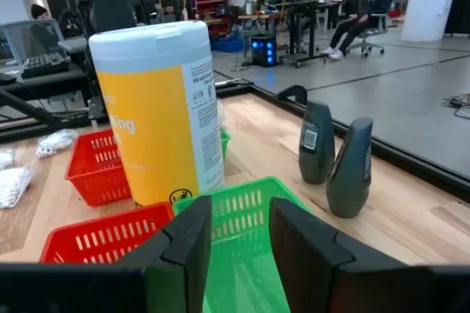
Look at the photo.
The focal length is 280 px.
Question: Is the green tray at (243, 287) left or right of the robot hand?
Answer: right

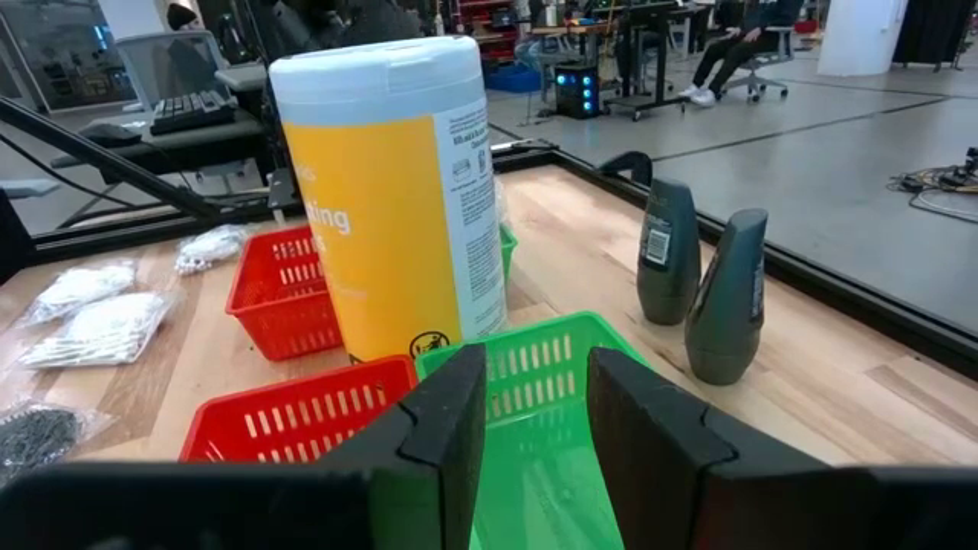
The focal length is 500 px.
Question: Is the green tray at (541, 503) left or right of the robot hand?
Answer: right

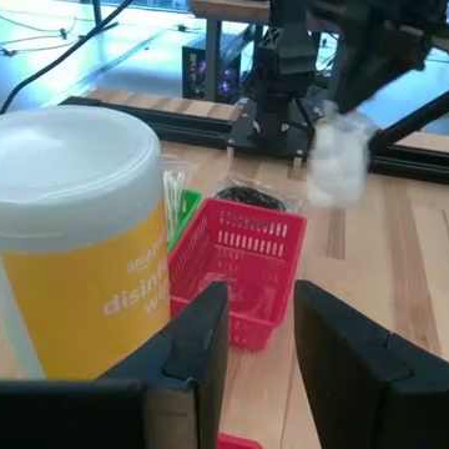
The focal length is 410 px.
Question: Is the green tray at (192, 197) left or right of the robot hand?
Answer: left

